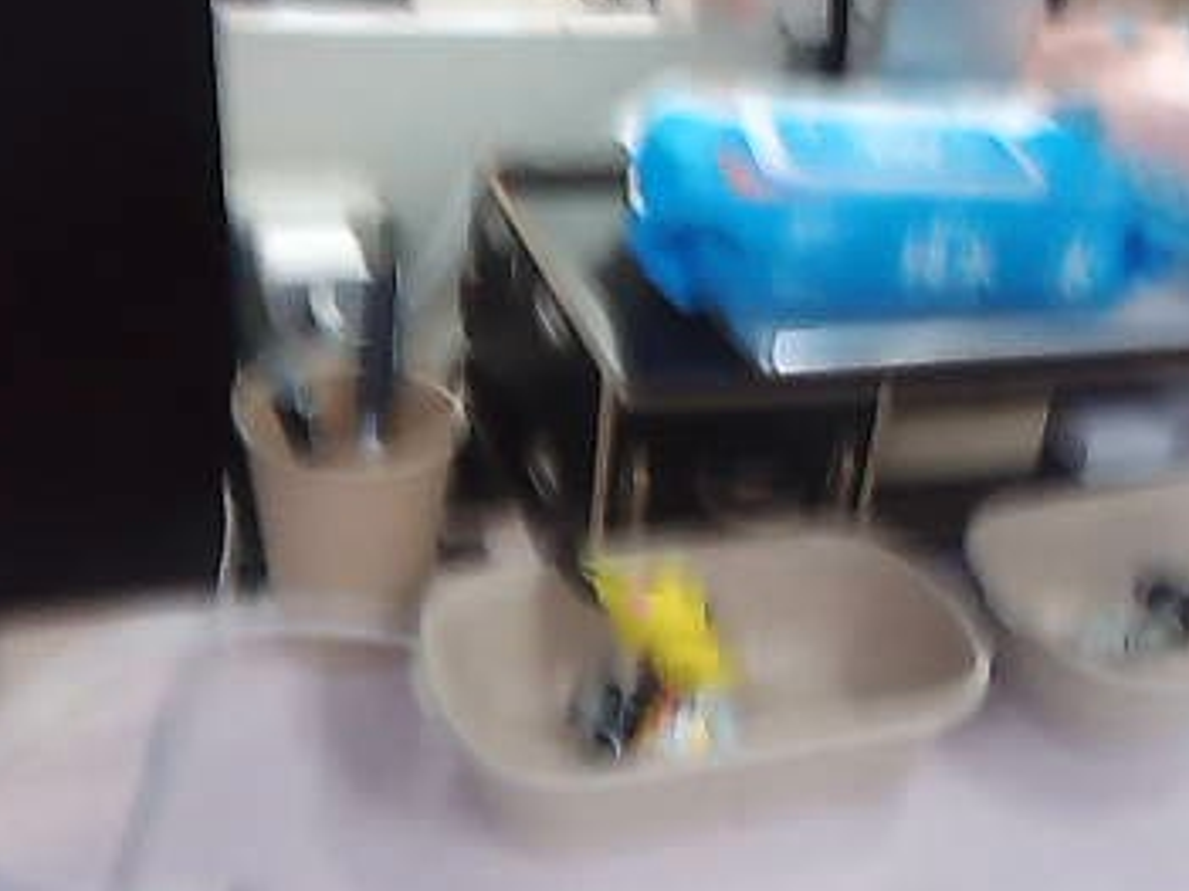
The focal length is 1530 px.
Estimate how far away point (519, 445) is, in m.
0.62
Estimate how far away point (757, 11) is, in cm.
76.0
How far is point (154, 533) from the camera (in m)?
0.57
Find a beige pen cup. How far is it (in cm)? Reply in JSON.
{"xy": [347, 509], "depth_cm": 50.5}
